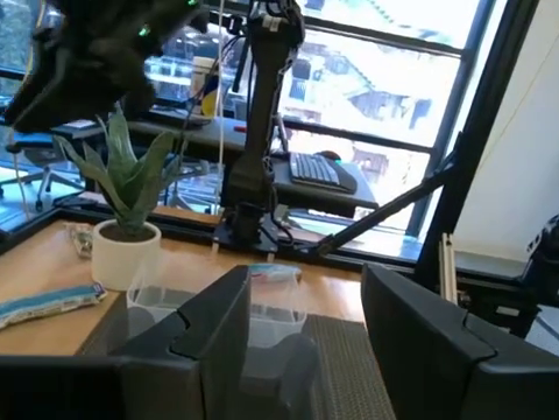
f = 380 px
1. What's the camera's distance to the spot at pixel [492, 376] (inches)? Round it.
About 2 inches
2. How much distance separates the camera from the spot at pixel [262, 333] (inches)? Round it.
About 15 inches
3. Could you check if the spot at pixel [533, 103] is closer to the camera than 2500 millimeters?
No
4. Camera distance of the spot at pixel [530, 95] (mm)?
About 3112 millimeters
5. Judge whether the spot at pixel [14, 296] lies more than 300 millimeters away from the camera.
Yes
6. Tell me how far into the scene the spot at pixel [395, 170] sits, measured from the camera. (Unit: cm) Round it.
About 362 centimeters
